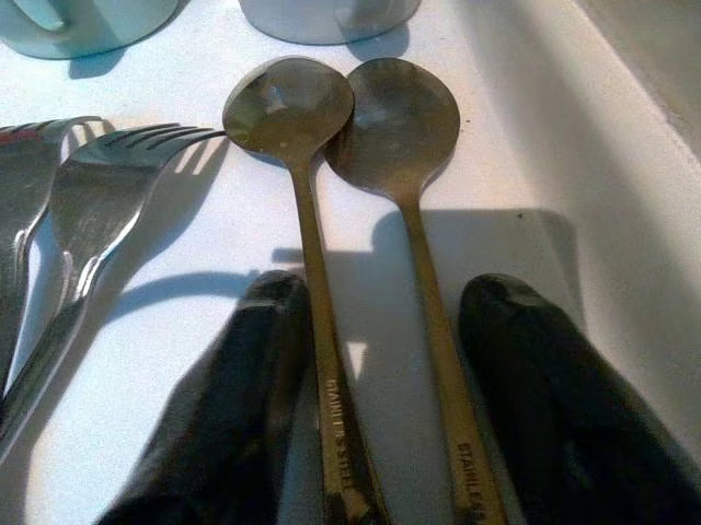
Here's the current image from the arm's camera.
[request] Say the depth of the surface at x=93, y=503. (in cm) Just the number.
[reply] 8.5
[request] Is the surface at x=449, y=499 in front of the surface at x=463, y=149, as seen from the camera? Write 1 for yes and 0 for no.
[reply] 1
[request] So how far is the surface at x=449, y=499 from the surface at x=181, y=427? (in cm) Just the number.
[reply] 5.1
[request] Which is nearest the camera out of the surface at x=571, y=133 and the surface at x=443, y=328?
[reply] surface at x=443, y=328
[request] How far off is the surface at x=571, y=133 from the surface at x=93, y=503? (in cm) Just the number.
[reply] 14.2
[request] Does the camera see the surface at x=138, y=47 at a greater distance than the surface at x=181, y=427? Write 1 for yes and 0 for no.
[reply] 1
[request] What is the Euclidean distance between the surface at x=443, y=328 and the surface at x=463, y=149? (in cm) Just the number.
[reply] 5.9
